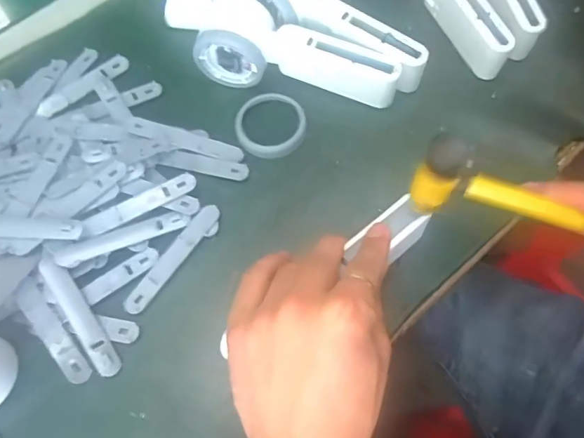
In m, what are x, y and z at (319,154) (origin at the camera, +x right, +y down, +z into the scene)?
(0.023, -0.053, 0.394)

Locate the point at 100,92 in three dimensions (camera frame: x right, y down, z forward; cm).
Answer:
(-16.1, -10.7, 42.1)

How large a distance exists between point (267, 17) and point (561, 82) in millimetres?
256

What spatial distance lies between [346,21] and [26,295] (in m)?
0.315

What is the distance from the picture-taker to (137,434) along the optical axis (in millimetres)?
323

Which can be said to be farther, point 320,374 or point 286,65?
point 286,65

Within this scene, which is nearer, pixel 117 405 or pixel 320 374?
pixel 320 374

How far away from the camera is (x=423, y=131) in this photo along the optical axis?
1.285 ft

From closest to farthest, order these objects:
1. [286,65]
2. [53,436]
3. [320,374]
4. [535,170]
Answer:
[320,374]
[53,436]
[535,170]
[286,65]

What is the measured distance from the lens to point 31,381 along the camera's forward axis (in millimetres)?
339

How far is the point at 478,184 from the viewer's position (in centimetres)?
27.7

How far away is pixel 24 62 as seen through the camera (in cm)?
44.4

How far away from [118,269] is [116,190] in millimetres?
58

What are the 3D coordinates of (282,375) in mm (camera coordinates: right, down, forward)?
(-4, 78, 241)

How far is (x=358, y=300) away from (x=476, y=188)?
0.102m

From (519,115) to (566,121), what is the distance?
3.7 cm

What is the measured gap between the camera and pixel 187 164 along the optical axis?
39.3 centimetres

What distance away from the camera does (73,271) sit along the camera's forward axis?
0.358 meters

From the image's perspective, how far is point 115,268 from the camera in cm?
36.2

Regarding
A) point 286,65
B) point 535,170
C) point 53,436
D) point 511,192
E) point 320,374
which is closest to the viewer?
point 320,374

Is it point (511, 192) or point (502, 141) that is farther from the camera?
point (502, 141)

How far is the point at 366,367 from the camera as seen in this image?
243 mm

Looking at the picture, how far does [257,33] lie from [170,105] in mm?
97
